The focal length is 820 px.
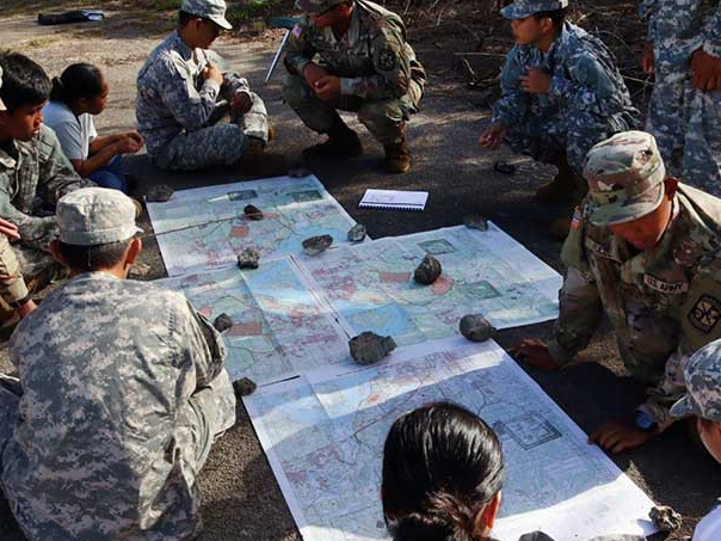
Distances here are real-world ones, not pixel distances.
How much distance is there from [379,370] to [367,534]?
929mm

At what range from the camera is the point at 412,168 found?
5.72m

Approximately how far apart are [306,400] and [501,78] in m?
2.70

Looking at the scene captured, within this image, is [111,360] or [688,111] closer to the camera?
[111,360]

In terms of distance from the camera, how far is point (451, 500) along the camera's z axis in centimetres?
155

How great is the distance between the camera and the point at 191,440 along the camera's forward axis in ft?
9.36

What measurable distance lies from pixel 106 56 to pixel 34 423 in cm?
687

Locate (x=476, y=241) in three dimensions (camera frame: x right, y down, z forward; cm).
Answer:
(66, -16, 467)

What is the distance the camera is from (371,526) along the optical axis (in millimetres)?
2784

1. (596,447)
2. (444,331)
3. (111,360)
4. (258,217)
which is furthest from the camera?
(258,217)

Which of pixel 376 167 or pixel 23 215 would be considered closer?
pixel 23 215

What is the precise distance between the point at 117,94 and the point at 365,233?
366cm

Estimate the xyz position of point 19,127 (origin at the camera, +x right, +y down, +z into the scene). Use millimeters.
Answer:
(-1628, -685, 4025)

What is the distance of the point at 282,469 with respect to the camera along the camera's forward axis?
307 cm

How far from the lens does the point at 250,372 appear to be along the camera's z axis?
3.61 metres

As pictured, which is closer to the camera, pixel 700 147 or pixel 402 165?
pixel 700 147

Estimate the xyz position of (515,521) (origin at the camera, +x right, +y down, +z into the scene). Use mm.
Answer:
(530, 860, 2791)

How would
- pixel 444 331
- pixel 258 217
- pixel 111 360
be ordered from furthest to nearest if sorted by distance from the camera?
pixel 258 217, pixel 444 331, pixel 111 360

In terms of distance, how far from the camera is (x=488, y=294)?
4.13 m

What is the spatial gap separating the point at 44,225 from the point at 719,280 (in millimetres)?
3091

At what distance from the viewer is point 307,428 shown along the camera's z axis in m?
3.26

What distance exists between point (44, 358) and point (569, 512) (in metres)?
1.80

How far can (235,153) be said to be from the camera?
5.66 meters
